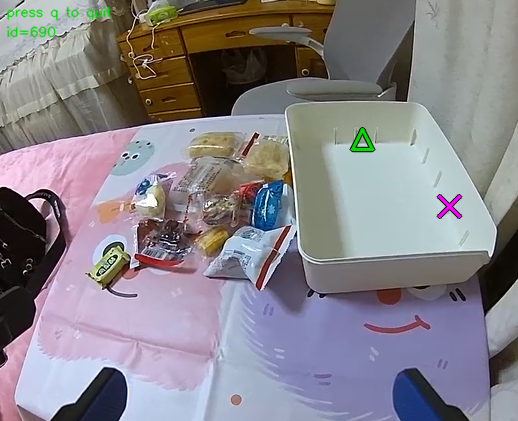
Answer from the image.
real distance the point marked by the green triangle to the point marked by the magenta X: 20.5 centimeters.
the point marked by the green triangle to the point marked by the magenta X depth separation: 13.5 centimeters.
